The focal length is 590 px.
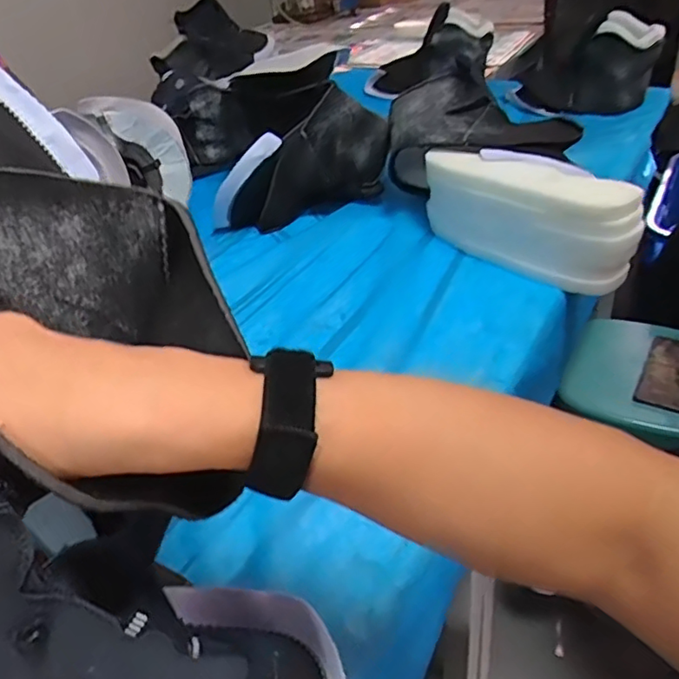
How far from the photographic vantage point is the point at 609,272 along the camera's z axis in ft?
2.110

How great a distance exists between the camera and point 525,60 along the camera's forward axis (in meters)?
1.747

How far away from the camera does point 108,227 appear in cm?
30.6

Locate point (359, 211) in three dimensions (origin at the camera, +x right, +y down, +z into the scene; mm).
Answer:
(30, -194, 891)

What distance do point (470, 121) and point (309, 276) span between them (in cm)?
28.8

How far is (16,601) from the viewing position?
21.8cm

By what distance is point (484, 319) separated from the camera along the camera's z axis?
64.6 cm

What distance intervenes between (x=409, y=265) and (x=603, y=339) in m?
0.463

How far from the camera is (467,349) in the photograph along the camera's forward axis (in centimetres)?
60.7

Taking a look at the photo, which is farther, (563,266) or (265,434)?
(563,266)

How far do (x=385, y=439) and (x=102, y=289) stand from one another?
0.173m

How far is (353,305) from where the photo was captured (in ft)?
2.288

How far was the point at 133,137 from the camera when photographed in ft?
2.791

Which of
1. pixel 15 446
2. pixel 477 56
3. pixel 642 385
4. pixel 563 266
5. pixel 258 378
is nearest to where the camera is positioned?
pixel 15 446

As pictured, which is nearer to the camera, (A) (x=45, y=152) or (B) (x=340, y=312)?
(A) (x=45, y=152)

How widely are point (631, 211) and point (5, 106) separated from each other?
0.593 meters

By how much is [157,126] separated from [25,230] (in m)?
0.632

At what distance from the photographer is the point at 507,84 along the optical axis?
3.961 feet

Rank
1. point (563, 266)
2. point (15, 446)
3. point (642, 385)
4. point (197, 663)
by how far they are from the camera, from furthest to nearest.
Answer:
point (642, 385)
point (563, 266)
point (197, 663)
point (15, 446)

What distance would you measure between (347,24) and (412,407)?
229.5 centimetres

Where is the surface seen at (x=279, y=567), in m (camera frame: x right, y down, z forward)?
(-0.044, 0.165, 0.427)

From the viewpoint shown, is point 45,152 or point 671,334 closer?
point 45,152

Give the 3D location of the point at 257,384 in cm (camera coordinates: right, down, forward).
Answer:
(-3.3, 1.8, 23.5)
